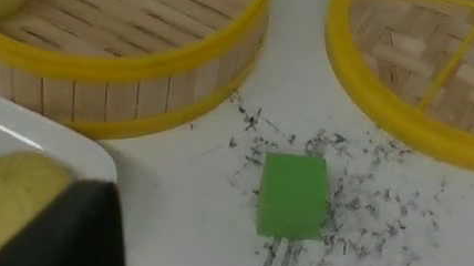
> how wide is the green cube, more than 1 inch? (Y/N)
Y
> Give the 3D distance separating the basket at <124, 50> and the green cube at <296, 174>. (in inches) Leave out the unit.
5.5
